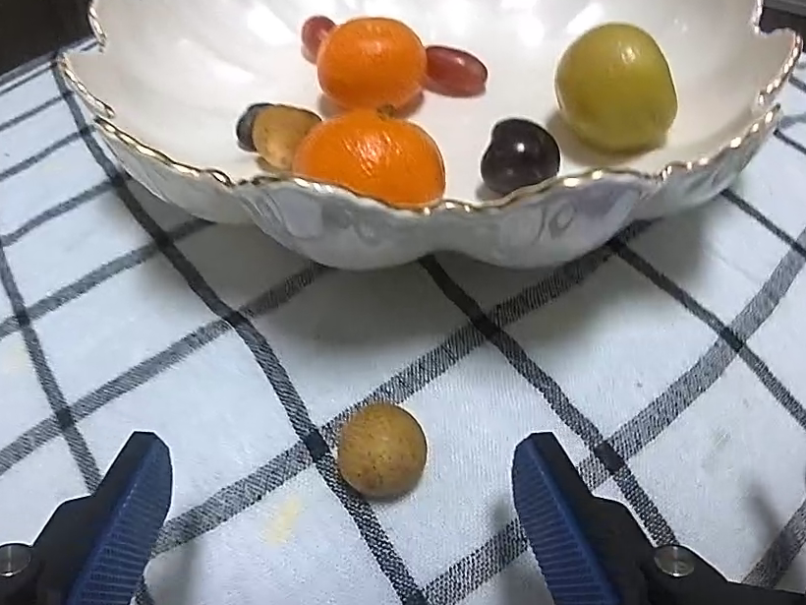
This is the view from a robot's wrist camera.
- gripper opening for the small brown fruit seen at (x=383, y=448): 2.2 cm
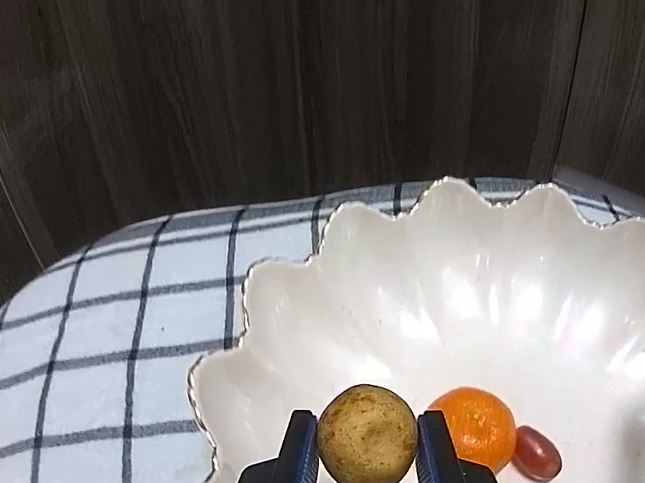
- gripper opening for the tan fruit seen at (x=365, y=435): 2.4 cm
